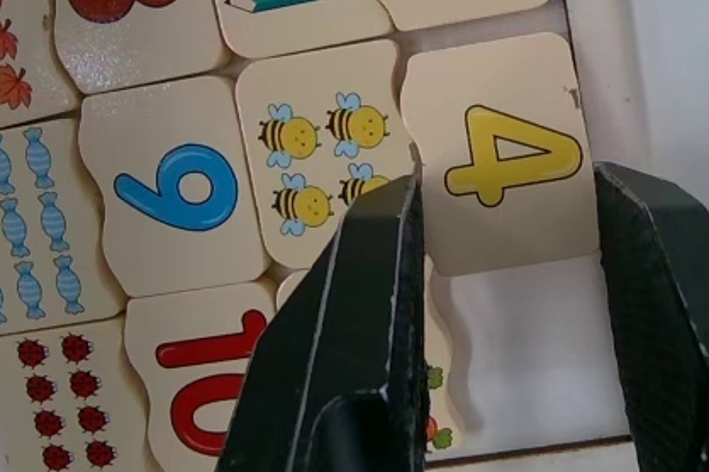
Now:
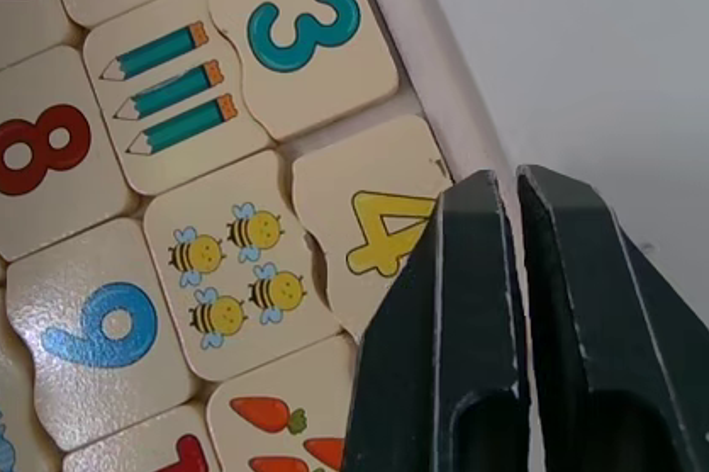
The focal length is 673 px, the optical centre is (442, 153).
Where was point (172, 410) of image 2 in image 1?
[241, 283]
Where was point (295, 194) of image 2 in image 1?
[403, 93]
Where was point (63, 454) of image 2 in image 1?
[128, 297]
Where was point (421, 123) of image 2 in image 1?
[563, 44]
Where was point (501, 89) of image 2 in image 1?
[665, 33]
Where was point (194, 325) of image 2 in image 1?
[276, 207]
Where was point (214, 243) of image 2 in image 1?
[310, 129]
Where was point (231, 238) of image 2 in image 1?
[330, 127]
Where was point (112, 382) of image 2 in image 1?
[183, 243]
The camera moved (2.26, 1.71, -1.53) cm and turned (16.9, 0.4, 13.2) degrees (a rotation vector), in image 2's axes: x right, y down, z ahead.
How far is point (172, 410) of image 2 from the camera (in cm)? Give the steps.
Match in image 1: (241, 283)
Lens distortion: small
Without the rotation = (241, 283) rotated by (-16.9, -0.4, -13.2) degrees = (275, 558)
Disparity in y = 558 − 410 = 148 px
Pixels from centre = 558 − 153 = 405 px
Depth = (focal length × move down − pixels from centre × move ahead) ÷ disparity = (673 × 1.71 − 405 × (-1.53)) ÷ 148 = (1150.83 − (-619.65)) ÷ 148 = 1770.48 ÷ 148 = 12.0 cm
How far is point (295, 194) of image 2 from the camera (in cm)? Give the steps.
Match in image 1: (403, 93)
Lens distortion: small
Without the rotation = (403, 93) rotated by (-16.9, -0.4, -13.2) degrees = (408, 303)
Disparity in x = 408 − 295 = 113 px
Pixels from centre = 408 − 442 = -34 px
Depth = (focal length × move right − pixels from centre × move ahead) ÷ disparity = (673 × 2.26 − (-34) × (-1.53)) ÷ 113 = (1520.98 − 52.02) ÷ 113 = 1468.96 ÷ 113 = 13.0 cm
